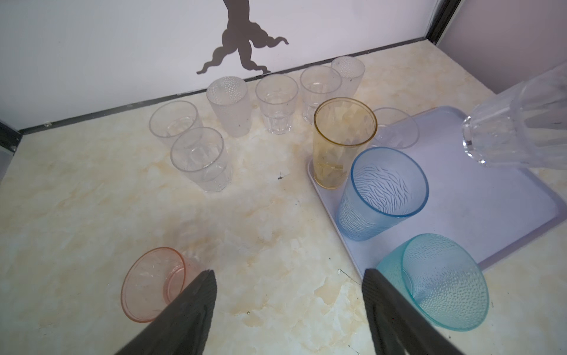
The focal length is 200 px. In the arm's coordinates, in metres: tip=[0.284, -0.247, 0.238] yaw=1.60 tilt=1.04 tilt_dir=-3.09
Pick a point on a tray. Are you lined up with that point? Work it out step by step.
Tray: pixel (491, 207)
Spot straight below the gripper: (290, 299)
Gap right in the image ≈ 0.351 m
Gap up in the image ≈ 0.123 m
Image right, in the arm's axes = (cos(yaw), sin(yaw)) = (cos(1.60), sin(1.60)) = (-0.029, 1.000)
Image up, in the arm's axes = (-sin(yaw), cos(yaw)) = (-1.000, -0.029)
Move = gap right × image right + gap up × image up = 0.351 × (-0.029, 1.000) + 0.123 × (-1.000, -0.029) = (-0.133, 0.347) m
New position = tip + move = (0.284, -0.247) + (-0.133, 0.347) = (0.151, 0.100) m
Length of the move = √((-0.133)² + 0.347²) = 0.372 m
Lined up (within 0.02 m)? 0.372 ≥ 0.02, so no
